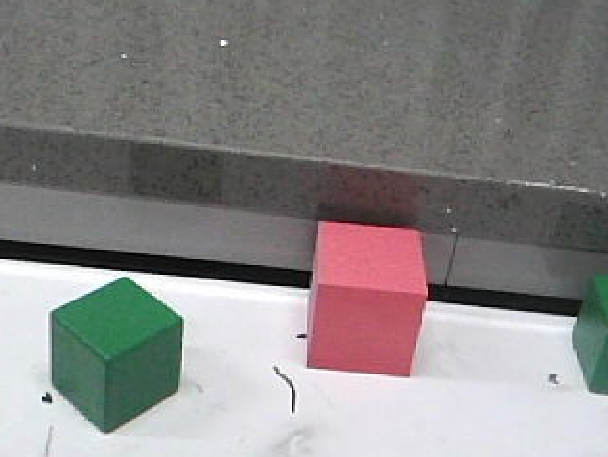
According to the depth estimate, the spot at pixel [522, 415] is 52 cm from the camera.
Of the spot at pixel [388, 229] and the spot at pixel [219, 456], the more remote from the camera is the spot at pixel [388, 229].
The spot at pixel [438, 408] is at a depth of 52 cm.
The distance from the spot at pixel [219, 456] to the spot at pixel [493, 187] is 21 cm.
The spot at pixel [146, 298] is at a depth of 49 cm.
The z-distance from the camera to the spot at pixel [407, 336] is 52 cm.
